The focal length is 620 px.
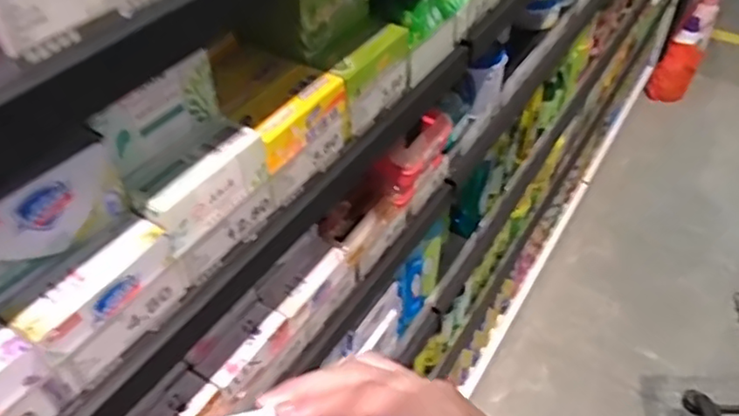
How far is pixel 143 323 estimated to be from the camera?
0.40 m

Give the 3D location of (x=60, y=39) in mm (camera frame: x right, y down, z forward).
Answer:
(-138, -75, 279)

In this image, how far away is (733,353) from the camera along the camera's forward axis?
1.93 metres

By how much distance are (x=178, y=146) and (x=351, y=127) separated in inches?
6.31

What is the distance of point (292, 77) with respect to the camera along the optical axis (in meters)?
0.51

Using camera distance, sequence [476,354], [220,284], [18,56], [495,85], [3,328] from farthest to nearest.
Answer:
[476,354], [495,85], [220,284], [3,328], [18,56]

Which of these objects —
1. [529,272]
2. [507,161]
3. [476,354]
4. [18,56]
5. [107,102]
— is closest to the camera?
[18,56]

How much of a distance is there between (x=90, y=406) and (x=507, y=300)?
1.44 m

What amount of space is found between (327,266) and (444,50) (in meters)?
0.25

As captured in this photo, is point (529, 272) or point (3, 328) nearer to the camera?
point (3, 328)

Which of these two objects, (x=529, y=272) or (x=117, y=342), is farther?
(x=529, y=272)

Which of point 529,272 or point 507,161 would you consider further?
point 529,272

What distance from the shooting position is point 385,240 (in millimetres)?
725

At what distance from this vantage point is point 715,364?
1.93m

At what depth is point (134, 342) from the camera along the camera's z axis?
39.8 centimetres

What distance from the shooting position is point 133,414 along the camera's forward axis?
50.9 cm

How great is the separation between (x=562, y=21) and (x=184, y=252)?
892mm

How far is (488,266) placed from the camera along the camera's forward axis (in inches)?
53.40

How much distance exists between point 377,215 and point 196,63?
0.37 metres

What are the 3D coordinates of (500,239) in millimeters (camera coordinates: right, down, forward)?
(290, 70, 1379)

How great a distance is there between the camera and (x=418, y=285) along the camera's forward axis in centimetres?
94.3

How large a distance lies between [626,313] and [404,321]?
4.538ft

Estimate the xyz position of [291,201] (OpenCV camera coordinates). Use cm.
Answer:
(-6.2, -0.5, 49.5)
